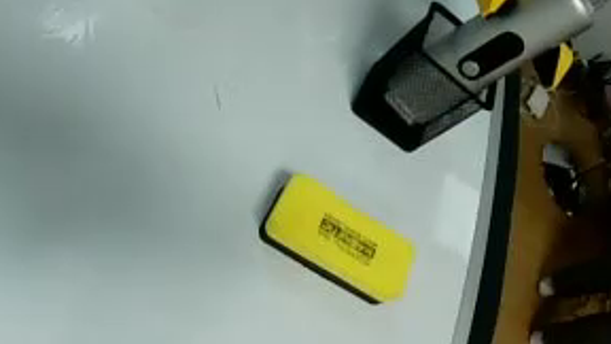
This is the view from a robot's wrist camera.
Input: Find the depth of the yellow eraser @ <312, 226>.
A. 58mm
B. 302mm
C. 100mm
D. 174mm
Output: B
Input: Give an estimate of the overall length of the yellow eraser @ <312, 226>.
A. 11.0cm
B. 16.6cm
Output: A
